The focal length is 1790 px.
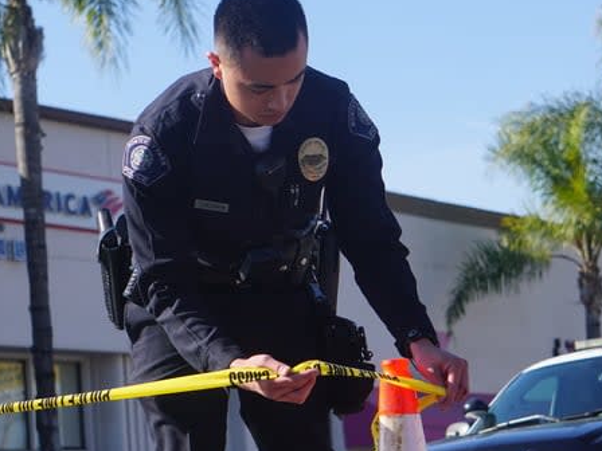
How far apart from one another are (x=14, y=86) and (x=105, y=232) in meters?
14.5

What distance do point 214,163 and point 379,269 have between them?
57 cm

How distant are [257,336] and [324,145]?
0.54 m

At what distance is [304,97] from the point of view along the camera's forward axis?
4.71 metres

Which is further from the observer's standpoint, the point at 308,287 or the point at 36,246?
the point at 36,246

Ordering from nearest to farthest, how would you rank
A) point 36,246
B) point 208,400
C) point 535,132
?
point 208,400 < point 36,246 < point 535,132

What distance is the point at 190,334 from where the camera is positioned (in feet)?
14.4

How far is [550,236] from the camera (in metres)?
29.7

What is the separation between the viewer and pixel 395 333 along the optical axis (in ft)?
15.6

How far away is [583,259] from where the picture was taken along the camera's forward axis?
30413 mm

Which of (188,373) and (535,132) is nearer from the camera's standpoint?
(188,373)

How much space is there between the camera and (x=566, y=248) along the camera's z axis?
32023 millimetres

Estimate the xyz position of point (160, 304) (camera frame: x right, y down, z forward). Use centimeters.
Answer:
(-35, 20, 449)

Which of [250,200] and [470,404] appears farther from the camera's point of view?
[470,404]

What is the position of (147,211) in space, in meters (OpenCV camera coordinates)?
(-0.39, -0.04, 4.53)

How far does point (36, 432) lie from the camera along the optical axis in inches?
855

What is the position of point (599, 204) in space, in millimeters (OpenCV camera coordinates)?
(4787, -334, 28603)

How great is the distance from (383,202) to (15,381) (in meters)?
18.0

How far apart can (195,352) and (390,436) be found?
537 millimetres

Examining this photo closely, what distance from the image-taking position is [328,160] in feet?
15.4

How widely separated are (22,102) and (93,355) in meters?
5.24

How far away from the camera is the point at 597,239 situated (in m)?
29.4

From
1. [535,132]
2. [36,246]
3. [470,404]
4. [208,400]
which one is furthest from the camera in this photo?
[535,132]
